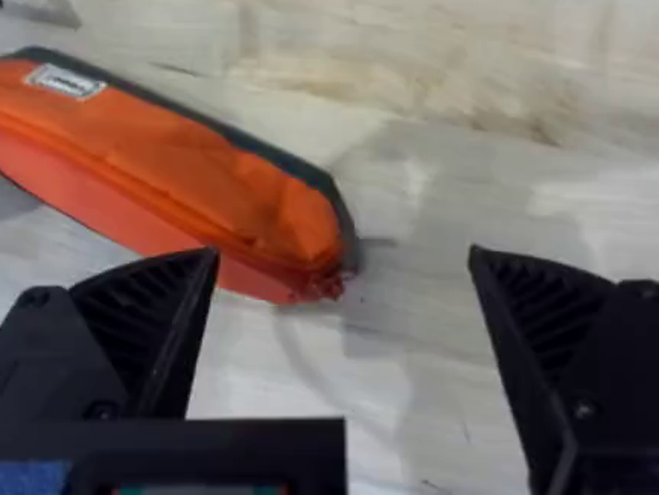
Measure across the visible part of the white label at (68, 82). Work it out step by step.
Actual size ≈ 3.7 cm
Opposite edges: (34, 72), (100, 92)
Apparent size = √((100 - 34)² + (92 - 72)²) = 69 px
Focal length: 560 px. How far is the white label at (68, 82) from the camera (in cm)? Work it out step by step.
Depth = focal length × actual size / apparent size = 560 × 3.7 / 69 = 30.0 cm
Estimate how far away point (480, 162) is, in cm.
33.0
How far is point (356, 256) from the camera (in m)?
0.340
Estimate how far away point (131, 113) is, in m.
0.293
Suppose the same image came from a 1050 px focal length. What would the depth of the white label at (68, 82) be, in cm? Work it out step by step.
Depth = focal length × actual size / apparent size = 1050 × 3.7 / 69 = 56.3 cm
